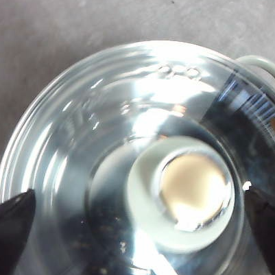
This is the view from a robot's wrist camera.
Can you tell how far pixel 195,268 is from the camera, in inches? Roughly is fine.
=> 12 in
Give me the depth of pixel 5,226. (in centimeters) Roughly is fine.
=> 10 cm
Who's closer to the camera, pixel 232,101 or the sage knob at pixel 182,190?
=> the sage knob at pixel 182,190
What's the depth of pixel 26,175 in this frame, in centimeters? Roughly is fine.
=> 23 cm
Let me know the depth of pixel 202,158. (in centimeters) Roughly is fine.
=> 18 cm
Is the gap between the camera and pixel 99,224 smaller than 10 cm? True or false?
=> false
